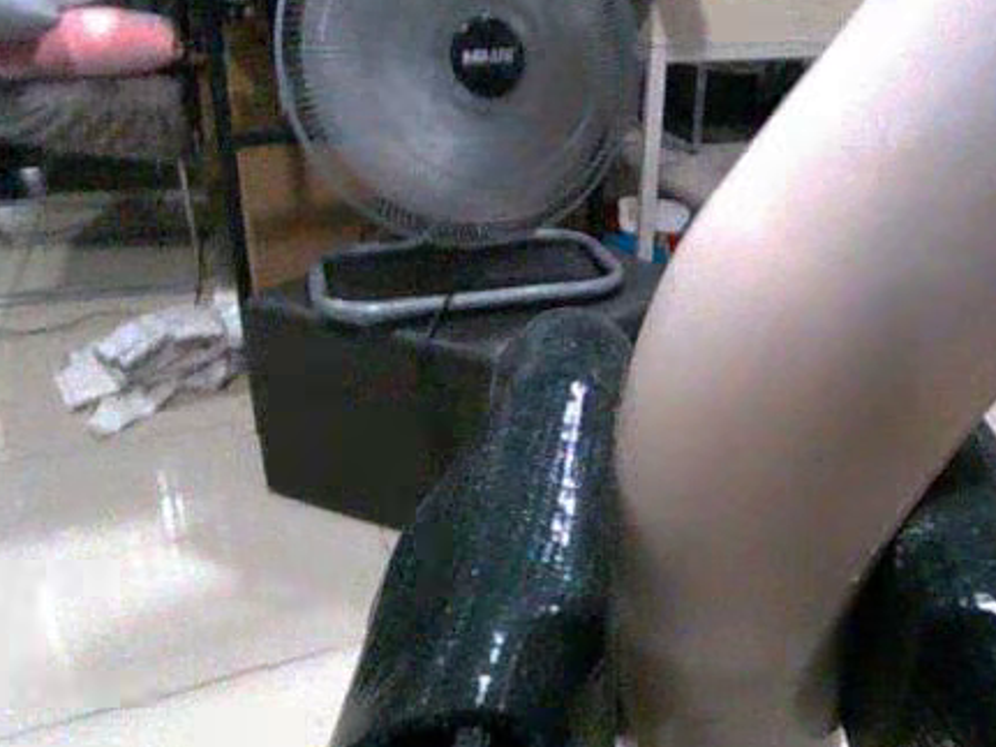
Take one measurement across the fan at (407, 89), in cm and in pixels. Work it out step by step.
Actual size ≈ 40.8 cm
Opposite edges: (284, 104), (635, 63)
Apparent size = sqrt((635 - 284)^2 + (104 - 63)^2) = 353 px
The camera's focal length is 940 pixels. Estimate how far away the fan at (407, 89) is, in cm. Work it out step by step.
Depth = focal length * actual size / apparent size = 940 * 40.8 / 353 = 108.6 cm
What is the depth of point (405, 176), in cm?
104.3
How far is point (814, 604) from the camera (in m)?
0.06
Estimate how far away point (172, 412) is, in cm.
136.5
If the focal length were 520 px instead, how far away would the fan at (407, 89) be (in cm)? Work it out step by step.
Depth = focal length * actual size / apparent size = 520 * 40.8 / 353 = 60.1 cm
